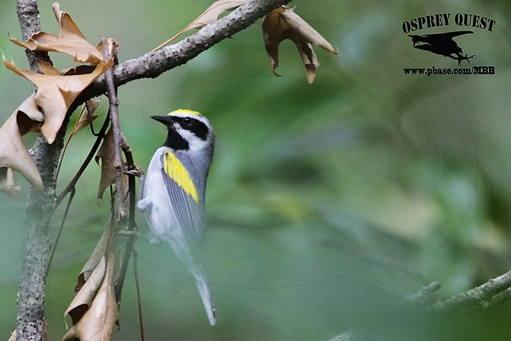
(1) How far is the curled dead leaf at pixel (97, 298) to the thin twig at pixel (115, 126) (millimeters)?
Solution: 79 millimeters
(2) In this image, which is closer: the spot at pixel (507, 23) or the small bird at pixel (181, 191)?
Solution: the small bird at pixel (181, 191)
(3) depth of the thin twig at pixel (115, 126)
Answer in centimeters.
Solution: 36.8 centimeters
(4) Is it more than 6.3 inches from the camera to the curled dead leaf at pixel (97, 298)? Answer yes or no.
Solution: yes
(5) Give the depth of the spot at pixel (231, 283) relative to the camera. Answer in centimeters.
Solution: 50.9 centimeters
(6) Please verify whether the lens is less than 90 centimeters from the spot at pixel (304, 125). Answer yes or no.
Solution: yes
